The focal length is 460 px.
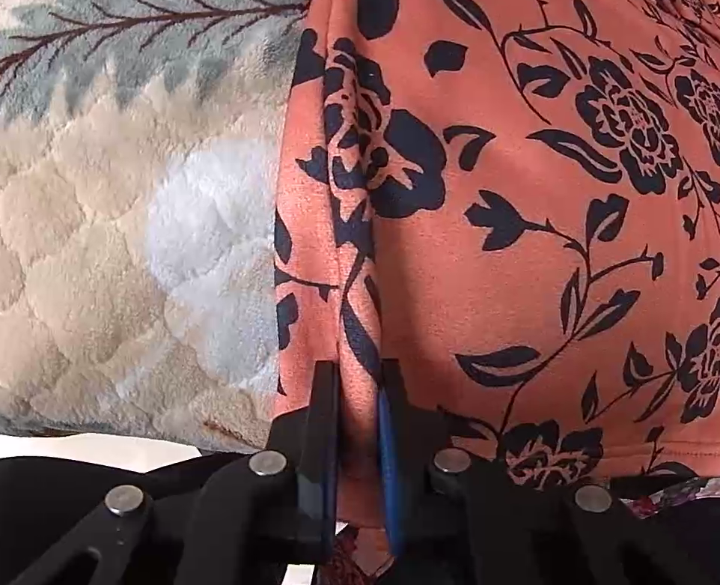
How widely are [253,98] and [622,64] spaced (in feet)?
0.625

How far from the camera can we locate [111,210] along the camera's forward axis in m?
0.116

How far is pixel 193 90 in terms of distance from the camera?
124mm

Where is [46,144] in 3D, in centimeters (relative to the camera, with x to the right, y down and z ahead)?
(-9.5, -4.3, 11.0)

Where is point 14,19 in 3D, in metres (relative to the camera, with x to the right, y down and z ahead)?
(-0.124, -0.095, 0.107)

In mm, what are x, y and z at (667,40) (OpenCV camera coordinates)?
(210, -164, 224)

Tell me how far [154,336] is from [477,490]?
0.308 feet

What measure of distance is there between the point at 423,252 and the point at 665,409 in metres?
0.153

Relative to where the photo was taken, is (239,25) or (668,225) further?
(668,225)

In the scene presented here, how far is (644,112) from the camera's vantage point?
0.606ft

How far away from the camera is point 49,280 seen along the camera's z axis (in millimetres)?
109

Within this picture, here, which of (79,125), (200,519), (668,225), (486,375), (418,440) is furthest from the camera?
(668,225)

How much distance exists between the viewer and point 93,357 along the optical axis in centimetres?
11.6

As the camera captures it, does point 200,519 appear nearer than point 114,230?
Yes

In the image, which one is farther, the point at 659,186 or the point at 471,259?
the point at 659,186

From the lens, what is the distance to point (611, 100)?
0.177 m

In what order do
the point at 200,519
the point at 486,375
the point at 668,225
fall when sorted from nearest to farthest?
the point at 200,519
the point at 486,375
the point at 668,225

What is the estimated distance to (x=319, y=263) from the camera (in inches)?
4.83

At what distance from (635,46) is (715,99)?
0.257 feet

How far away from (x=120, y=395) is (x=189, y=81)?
0.321ft

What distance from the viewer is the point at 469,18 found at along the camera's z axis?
15.3 centimetres

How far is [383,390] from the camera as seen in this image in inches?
4.15

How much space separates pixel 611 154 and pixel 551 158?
0.039m
